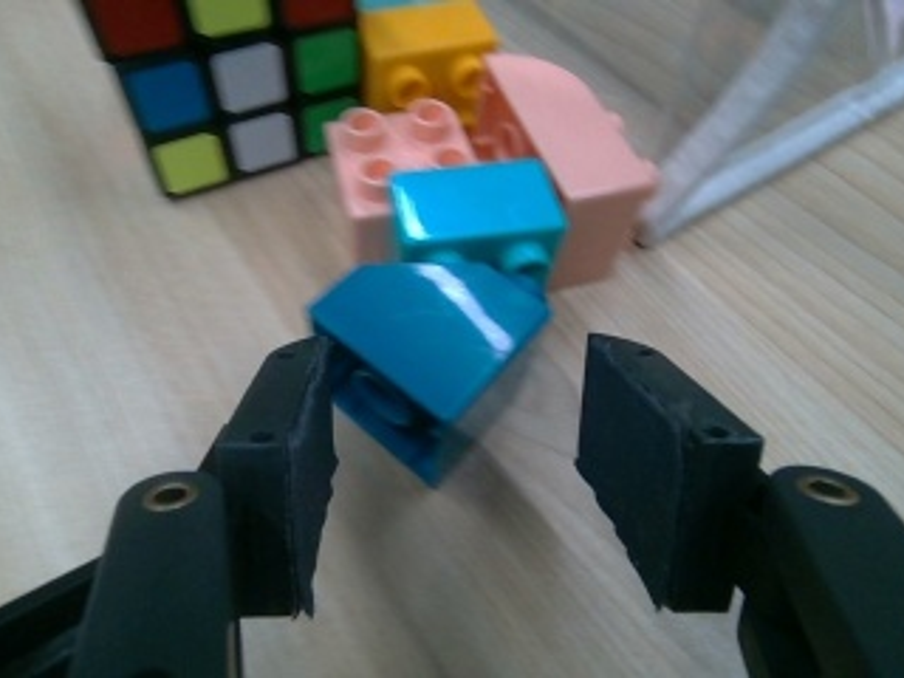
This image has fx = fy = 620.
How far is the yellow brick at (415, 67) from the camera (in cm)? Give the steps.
True size ≈ 2.9 cm
Edge pixels: (363, 67), (484, 67)
Size in the image = 484 - 363 = 121 px
Depth = focal length × true size / size in the image = 620 × 2.9 / 121 = 14.9 cm
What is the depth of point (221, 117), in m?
0.144
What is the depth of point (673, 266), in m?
0.153
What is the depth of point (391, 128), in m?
0.146
